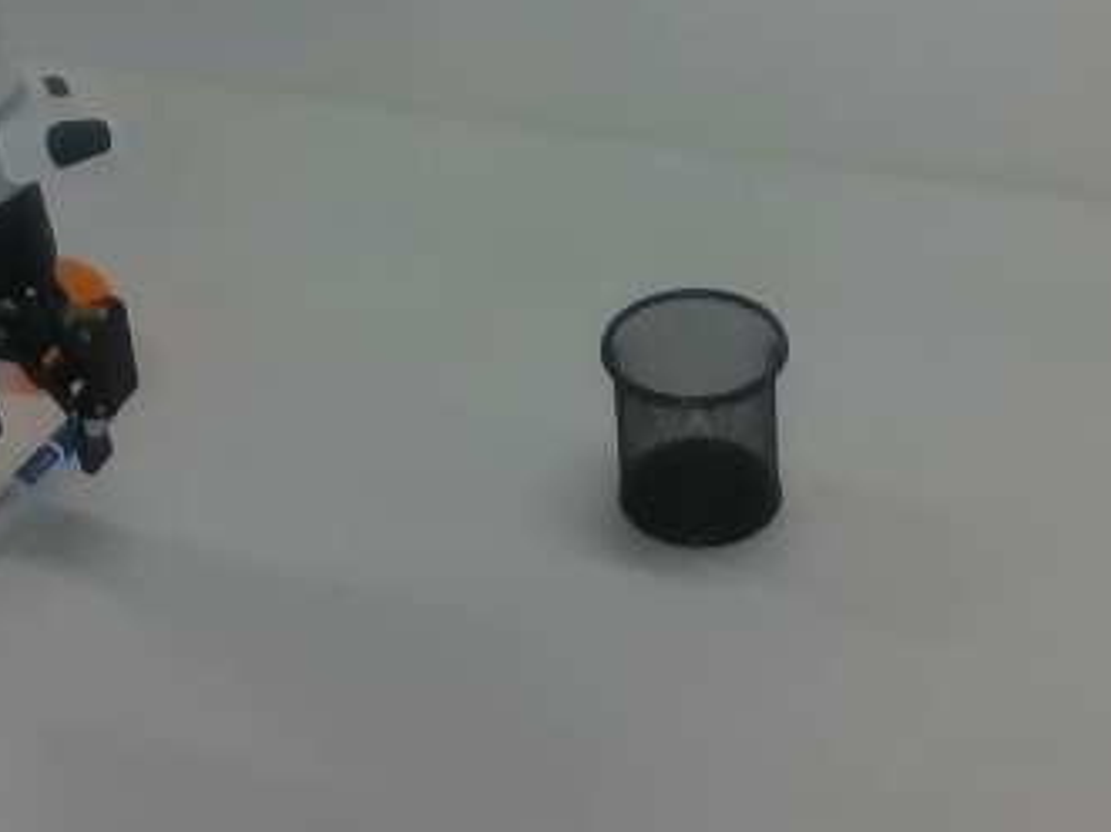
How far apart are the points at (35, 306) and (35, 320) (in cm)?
0.9
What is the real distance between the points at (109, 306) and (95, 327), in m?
0.015
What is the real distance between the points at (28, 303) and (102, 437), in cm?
9.0
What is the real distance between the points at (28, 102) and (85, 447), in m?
0.196
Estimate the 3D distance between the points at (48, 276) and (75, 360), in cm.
5.5
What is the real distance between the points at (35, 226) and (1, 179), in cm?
4.4
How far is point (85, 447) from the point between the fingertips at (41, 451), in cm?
4.5
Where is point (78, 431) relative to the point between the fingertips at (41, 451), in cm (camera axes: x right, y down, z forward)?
2.4, -1.5, -4.1
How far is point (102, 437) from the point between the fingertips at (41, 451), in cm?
5.1
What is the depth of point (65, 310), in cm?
101.5
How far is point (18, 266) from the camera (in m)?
0.996
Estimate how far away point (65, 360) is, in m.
1.040
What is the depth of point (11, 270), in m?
0.994
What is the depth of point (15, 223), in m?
0.987
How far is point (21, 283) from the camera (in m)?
1.000
